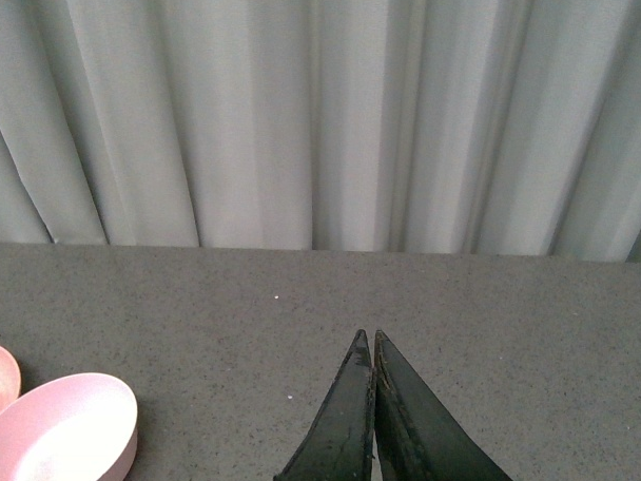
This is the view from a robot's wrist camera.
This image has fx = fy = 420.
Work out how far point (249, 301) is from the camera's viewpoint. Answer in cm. 53.8
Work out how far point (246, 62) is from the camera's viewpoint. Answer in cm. 50.1
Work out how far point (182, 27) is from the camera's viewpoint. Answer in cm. 49.5
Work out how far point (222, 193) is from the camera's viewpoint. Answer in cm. 60.8
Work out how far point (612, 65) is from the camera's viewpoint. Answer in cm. 49.9
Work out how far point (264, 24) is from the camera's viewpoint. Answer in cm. 47.8
